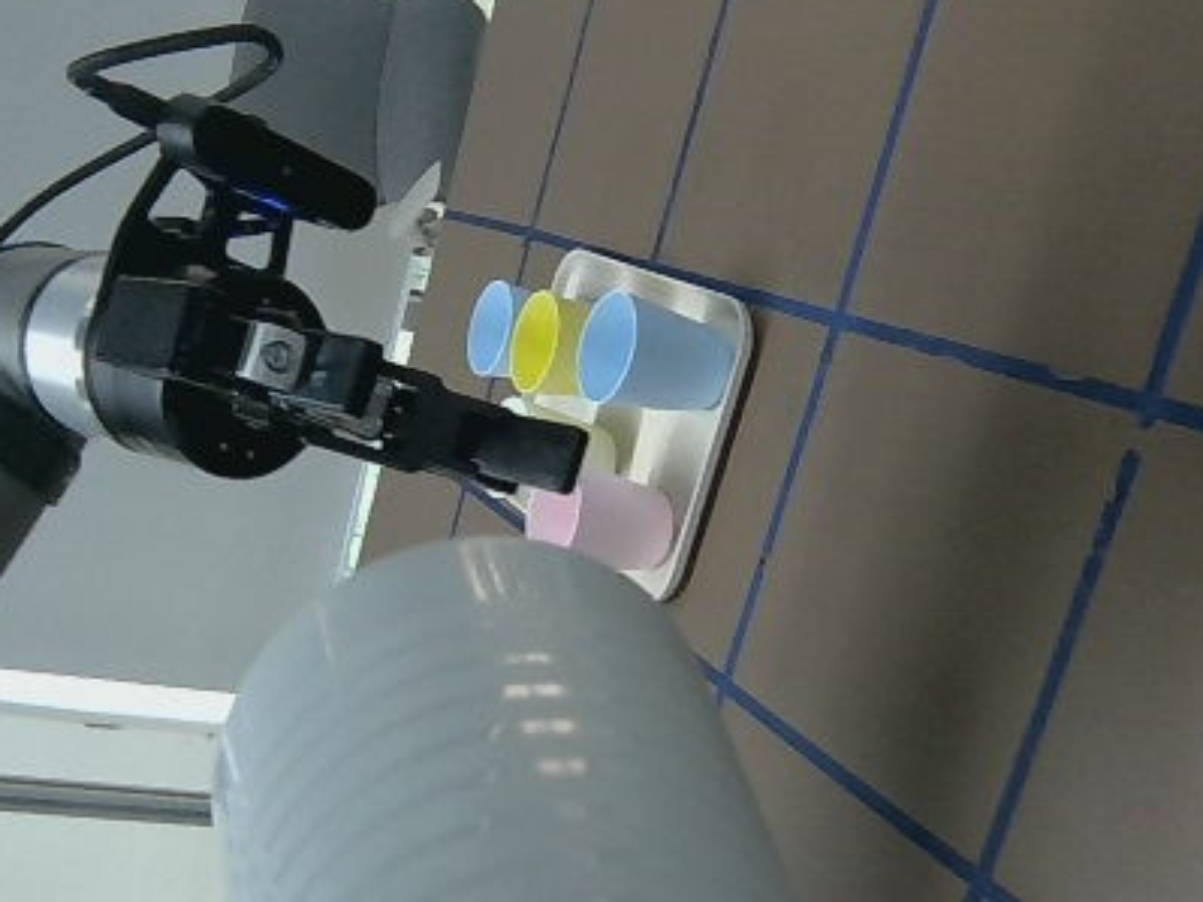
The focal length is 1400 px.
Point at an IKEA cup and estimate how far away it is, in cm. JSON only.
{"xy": [489, 333], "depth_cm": 112.9}
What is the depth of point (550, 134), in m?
1.271
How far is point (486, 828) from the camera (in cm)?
14.2
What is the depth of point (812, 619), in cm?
82.3
